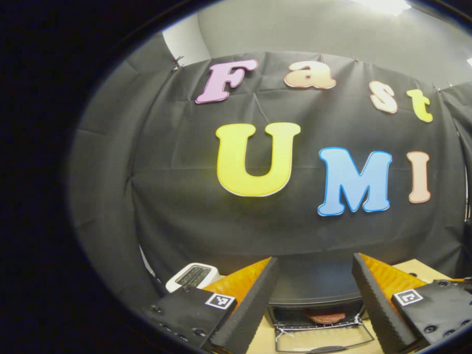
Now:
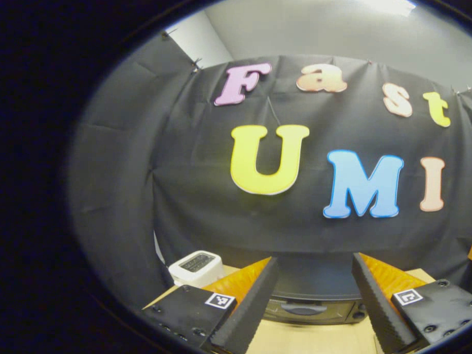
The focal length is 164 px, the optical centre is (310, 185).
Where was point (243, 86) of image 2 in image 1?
[227, 82]
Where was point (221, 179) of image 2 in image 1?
[208, 182]
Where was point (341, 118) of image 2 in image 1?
[331, 115]
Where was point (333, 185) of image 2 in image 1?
[326, 183]
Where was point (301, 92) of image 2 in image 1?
[289, 89]
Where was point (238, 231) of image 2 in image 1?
[231, 237]
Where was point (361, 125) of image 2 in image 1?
[350, 122]
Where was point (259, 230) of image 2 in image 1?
[253, 234]
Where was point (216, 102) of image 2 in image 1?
[198, 100]
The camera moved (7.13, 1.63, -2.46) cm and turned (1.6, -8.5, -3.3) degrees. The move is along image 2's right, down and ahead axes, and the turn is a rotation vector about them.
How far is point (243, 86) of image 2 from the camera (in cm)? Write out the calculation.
In image 1: (227, 82)
Lens distortion: too large to triangulate
Depth ≈ 71.3 cm
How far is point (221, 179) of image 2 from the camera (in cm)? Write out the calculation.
In image 1: (208, 182)
Lens distortion: too large to triangulate
Depth ≈ 68.4 cm
